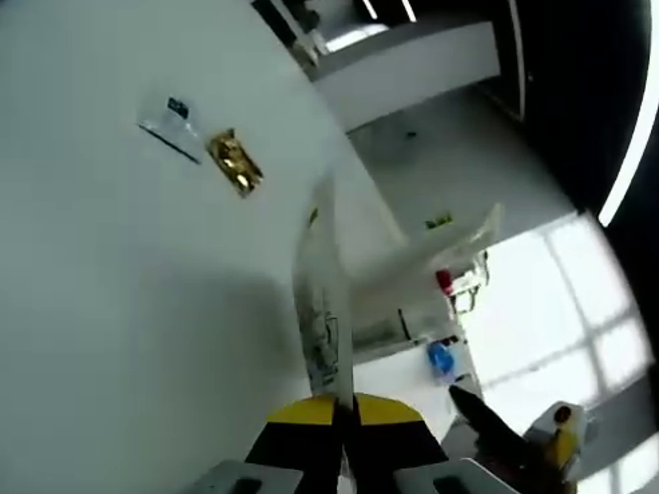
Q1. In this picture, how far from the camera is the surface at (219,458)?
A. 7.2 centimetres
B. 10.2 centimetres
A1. B

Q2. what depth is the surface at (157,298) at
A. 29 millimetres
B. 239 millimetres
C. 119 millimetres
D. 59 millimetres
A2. C

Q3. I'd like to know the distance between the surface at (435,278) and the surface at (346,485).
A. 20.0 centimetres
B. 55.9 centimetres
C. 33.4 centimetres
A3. A

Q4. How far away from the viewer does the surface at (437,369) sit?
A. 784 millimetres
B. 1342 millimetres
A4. A

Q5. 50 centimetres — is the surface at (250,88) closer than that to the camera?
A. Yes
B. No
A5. A

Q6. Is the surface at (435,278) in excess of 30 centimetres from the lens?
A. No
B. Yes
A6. A

